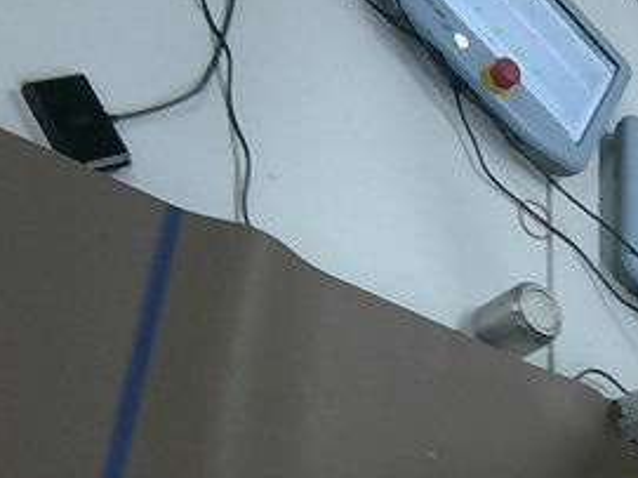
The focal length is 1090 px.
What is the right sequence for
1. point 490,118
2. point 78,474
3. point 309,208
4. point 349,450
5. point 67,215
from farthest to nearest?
1. point 490,118
2. point 309,208
3. point 349,450
4. point 67,215
5. point 78,474

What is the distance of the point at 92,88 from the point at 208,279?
0.582 ft

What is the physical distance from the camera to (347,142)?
84.4cm

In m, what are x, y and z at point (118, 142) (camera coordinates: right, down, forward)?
(-0.118, -0.057, 0.684)

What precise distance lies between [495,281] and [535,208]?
9.1cm

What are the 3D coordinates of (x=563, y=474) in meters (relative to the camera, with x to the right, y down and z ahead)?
(0.154, 0.149, 0.670)

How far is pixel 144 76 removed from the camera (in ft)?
2.482

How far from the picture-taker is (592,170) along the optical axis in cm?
99.1

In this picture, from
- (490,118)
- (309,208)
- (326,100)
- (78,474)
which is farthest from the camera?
(490,118)

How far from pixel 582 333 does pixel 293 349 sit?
0.401 meters

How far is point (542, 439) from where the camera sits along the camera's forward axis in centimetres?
67.3

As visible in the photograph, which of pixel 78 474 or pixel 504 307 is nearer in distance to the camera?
pixel 78 474

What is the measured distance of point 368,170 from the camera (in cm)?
84.3

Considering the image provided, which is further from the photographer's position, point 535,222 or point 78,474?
point 535,222

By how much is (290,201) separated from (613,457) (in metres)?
0.285

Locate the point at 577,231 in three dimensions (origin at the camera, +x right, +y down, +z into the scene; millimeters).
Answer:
(230, -7, 957)

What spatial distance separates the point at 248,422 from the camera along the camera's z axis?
58.3 centimetres

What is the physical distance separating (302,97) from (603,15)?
38.1cm

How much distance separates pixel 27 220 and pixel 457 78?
1.571 ft

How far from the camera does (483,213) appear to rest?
90.6cm

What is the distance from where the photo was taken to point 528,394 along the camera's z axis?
26.93 inches

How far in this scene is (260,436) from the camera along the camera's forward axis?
0.580 m

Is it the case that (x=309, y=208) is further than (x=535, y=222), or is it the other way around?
(x=535, y=222)
